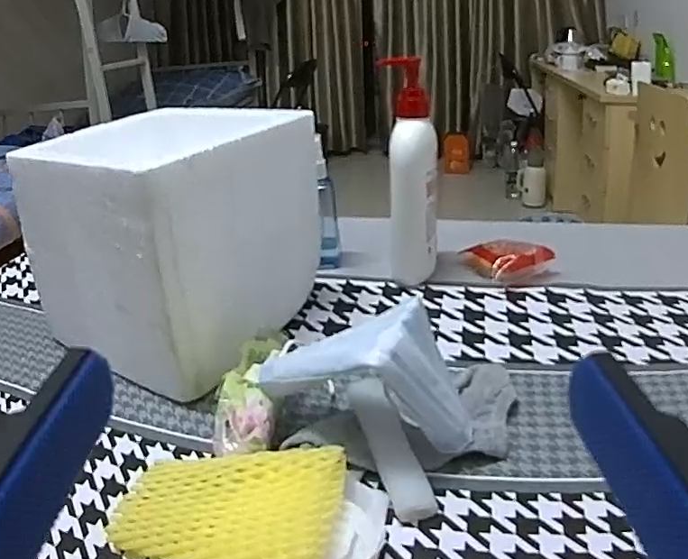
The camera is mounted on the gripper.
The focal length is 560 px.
Which has the lower depth value, the green-pink plastic bag seen at 246,407 or the blue face mask seen at 393,358? -> the blue face mask
the red snack packet seen at 510,261 further than 40 inches from cam
True or false? -> false
The blue face mask seen at 393,358 from the red snack packet seen at 510,261, distance? I need it in inches. -> 10.6 inches
How far is the white pump bottle seen at 413,187 from me, looking through this camera? I need it in inches. -> 18.0 inches
Please tell me the depth of pixel 553,120 as seen from the camera. I need it in inches. -> 103.1 inches
Nearer to camera: pixel 264,437, or pixel 578,241? -> pixel 264,437
